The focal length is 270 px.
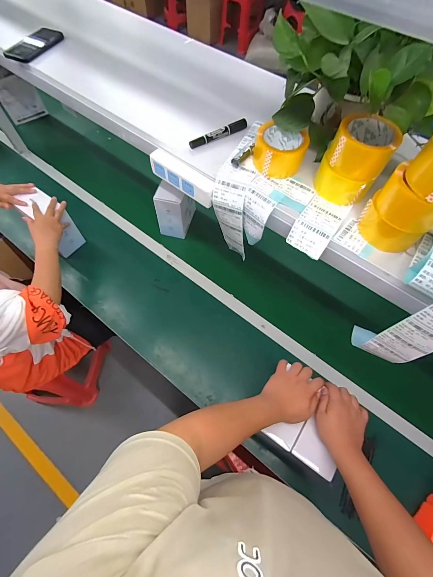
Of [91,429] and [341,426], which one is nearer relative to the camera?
[341,426]

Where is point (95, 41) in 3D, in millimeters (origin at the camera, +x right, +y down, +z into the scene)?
(-416, -850, 930)

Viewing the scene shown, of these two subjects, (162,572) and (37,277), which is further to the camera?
(37,277)

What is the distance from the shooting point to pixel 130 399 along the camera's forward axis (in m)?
1.509

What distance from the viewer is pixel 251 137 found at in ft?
1.990

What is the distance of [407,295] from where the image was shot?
45.4cm

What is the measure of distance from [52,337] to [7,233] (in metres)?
0.607

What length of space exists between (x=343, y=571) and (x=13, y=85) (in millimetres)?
1939

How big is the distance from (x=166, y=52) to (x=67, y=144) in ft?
3.134

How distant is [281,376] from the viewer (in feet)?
2.021

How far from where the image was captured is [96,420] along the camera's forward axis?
57.19 inches

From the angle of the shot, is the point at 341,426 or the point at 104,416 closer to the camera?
the point at 341,426

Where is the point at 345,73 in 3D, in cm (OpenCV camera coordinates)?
(18.9, -31.5, 39.5)

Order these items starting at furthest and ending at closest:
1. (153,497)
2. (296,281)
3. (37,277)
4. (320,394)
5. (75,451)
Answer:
(75,451) > (296,281) > (37,277) > (320,394) > (153,497)

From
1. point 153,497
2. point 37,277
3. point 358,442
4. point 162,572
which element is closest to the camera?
point 162,572

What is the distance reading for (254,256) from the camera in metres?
0.976

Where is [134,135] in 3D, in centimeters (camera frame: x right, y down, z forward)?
(-19.5, -36.4, 64.2)

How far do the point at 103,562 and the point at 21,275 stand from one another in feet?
4.587

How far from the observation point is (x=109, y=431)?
1457 millimetres

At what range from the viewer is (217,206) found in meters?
0.581

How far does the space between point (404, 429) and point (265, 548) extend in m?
0.749

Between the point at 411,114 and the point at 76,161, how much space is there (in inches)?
64.25

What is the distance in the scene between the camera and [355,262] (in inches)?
18.84
